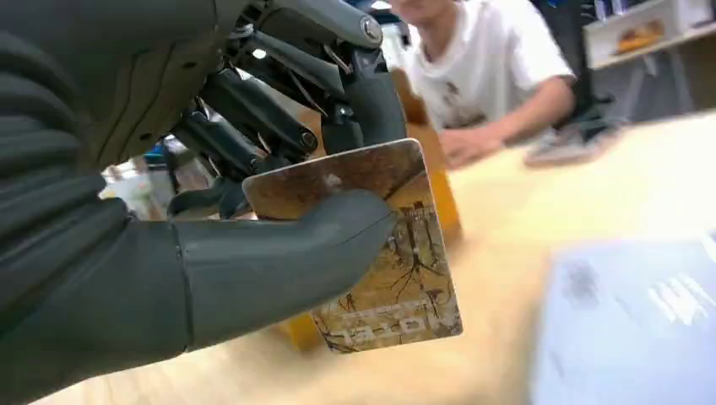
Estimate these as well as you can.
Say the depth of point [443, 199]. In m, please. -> The camera is 0.285 metres from point [443, 199].
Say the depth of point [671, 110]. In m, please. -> The camera is 1.847 metres from point [671, 110].
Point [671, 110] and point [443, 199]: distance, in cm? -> Best guess: 222.4 centimetres.
